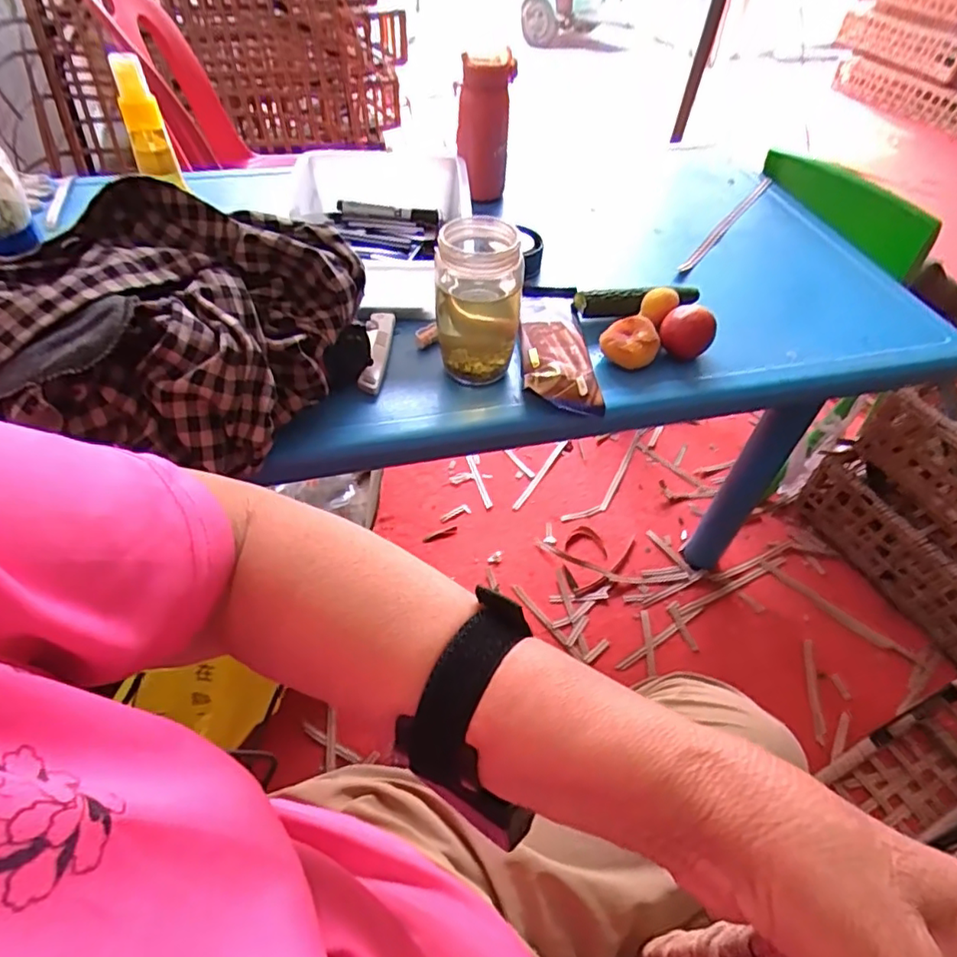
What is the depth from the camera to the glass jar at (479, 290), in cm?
55.5
